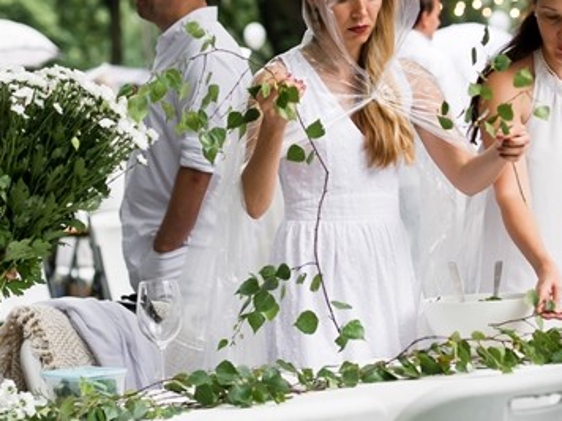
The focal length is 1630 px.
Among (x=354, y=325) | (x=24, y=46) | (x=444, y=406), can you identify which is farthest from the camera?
(x=24, y=46)

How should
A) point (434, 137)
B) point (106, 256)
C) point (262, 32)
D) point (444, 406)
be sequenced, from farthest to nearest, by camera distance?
point (262, 32) → point (106, 256) → point (434, 137) → point (444, 406)

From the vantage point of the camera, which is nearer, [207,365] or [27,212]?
[27,212]

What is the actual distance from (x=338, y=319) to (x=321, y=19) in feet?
2.46

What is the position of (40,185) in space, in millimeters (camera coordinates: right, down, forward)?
(-486, -51, 3281)

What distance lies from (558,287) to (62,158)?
1311 mm

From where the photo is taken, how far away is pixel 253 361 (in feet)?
13.1

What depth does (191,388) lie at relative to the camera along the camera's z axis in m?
3.45

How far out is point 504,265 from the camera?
4468 mm

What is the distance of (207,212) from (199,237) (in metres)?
0.12

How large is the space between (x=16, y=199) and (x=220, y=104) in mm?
1735

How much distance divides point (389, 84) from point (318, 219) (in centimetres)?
39

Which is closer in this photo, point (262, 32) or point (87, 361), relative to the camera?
point (87, 361)

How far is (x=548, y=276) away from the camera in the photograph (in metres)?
3.99

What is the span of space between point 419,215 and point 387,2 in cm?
57

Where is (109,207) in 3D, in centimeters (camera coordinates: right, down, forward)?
(-93, -2, 880)

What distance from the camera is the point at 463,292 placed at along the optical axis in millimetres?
4022

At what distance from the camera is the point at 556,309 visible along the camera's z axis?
3901mm

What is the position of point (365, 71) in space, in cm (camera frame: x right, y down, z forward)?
(21, -35, 408)

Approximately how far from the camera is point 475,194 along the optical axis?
13.8 ft

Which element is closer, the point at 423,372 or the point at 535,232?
the point at 423,372

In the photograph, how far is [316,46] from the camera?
413cm

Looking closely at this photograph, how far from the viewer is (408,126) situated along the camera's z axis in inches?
162
